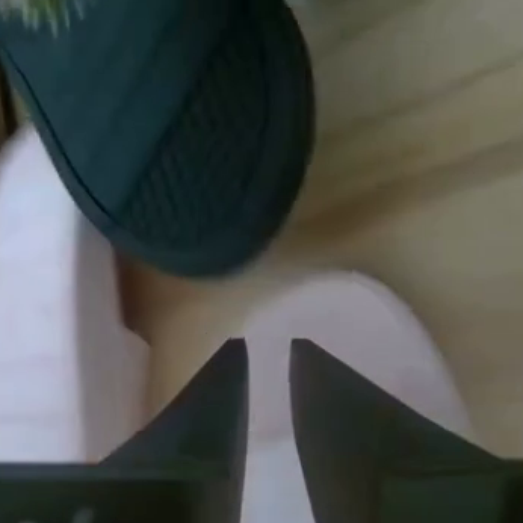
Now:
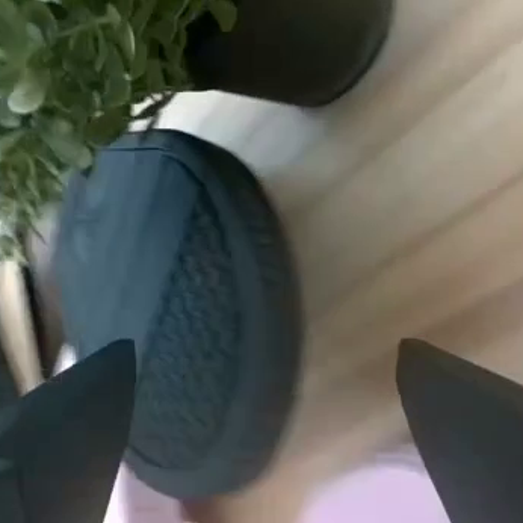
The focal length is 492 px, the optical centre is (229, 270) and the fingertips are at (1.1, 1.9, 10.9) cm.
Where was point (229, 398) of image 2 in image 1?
[228, 216]
